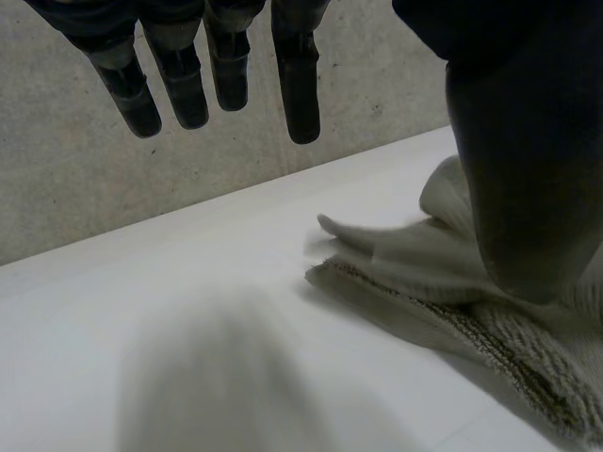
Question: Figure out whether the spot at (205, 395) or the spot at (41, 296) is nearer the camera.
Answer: spot at (205, 395)

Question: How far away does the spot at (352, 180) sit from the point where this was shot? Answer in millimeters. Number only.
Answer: 592

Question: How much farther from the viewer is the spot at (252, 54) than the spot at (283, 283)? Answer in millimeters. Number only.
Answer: 235

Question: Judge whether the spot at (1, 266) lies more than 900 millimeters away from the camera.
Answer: no

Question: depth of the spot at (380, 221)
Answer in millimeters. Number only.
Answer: 446

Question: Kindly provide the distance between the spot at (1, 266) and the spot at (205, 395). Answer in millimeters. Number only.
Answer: 463

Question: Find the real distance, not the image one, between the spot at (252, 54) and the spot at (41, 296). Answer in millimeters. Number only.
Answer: 460

